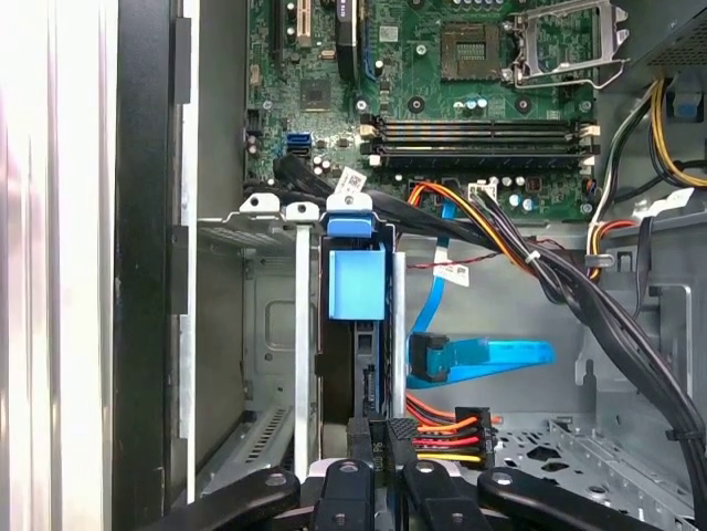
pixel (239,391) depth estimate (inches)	11.8
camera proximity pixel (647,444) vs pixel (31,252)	pixel (647,444)
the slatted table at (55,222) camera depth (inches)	13.0
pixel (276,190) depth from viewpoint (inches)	10.2
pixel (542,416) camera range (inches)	12.5
